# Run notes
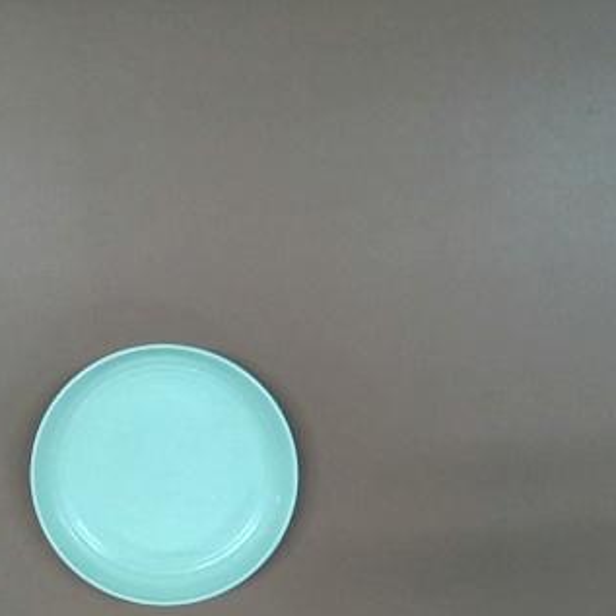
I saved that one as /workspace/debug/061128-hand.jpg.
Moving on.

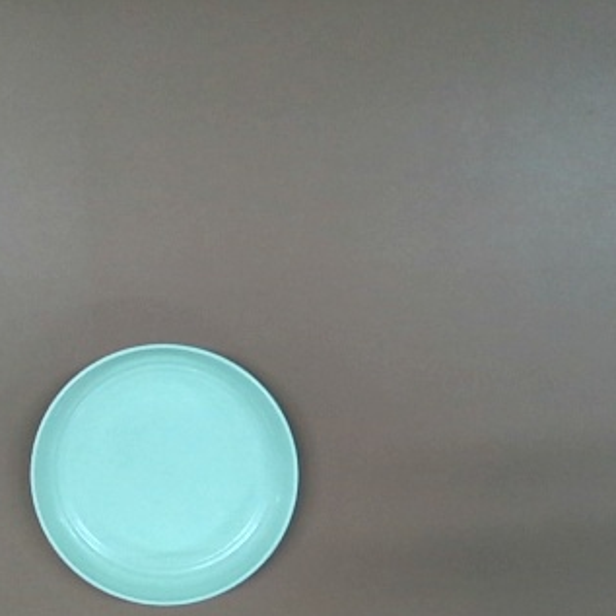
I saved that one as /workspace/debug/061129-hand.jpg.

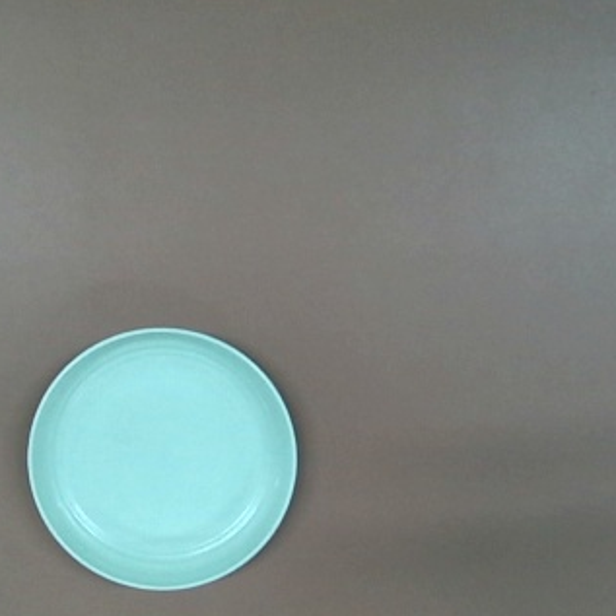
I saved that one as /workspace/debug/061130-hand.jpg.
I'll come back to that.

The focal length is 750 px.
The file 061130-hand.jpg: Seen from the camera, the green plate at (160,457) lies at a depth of 0.57 metres.
